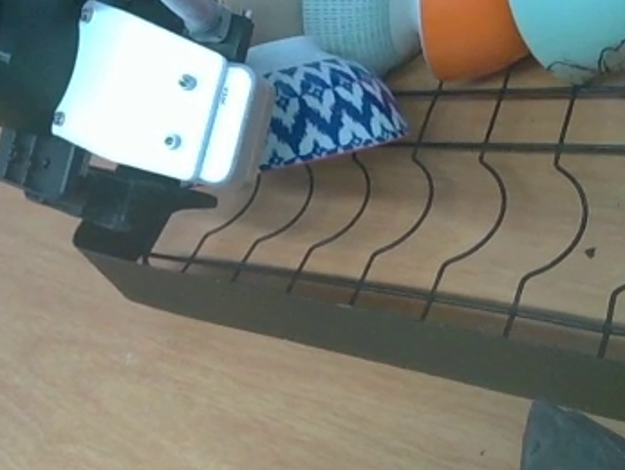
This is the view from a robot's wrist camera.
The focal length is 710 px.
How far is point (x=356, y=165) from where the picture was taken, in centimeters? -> It's roughly 42.3 centimeters from the lens.
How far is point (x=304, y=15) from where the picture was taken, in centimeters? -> It's roughly 36.5 centimeters from the lens.
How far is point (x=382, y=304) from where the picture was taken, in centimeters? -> It's roughly 36.3 centimeters from the lens.
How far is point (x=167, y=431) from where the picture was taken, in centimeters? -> It's roughly 36.5 centimeters from the lens.
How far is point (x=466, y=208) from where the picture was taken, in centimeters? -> It's roughly 37.7 centimeters from the lens.
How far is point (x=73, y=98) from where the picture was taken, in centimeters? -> It's roughly 24.0 centimeters from the lens.
